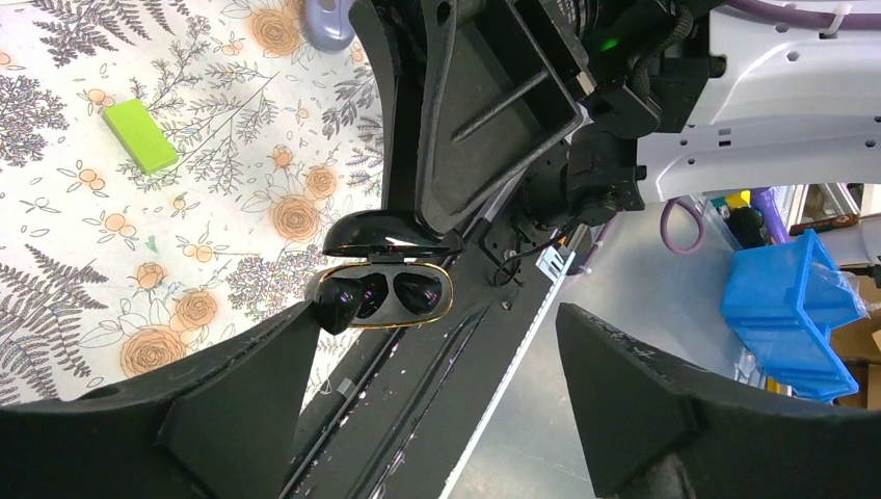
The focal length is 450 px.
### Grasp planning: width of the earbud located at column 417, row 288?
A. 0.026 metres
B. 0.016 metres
B

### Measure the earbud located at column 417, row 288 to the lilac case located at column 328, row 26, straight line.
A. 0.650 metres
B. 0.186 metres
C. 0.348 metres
C

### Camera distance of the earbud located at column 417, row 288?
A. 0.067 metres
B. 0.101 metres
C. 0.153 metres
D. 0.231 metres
C

